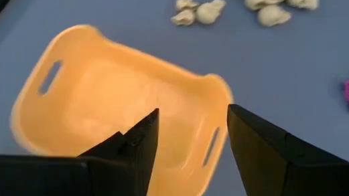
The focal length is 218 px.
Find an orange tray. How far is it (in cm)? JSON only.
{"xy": [112, 109], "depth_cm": 21.9}
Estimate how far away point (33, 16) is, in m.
0.249
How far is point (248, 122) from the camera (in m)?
0.083
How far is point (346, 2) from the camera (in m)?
0.246
